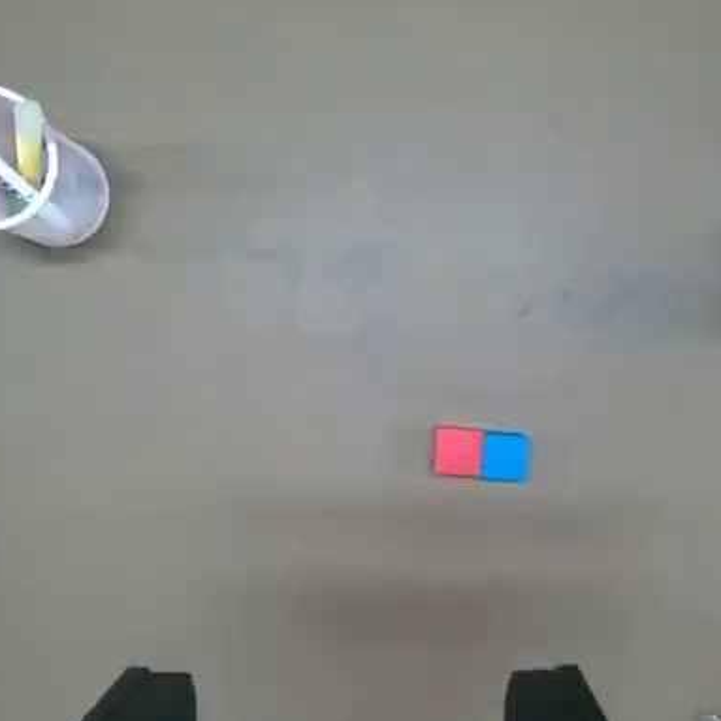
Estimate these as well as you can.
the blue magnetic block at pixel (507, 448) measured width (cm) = 3.6
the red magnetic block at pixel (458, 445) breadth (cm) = 3.5
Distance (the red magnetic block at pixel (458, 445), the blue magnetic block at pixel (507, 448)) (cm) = 3.7
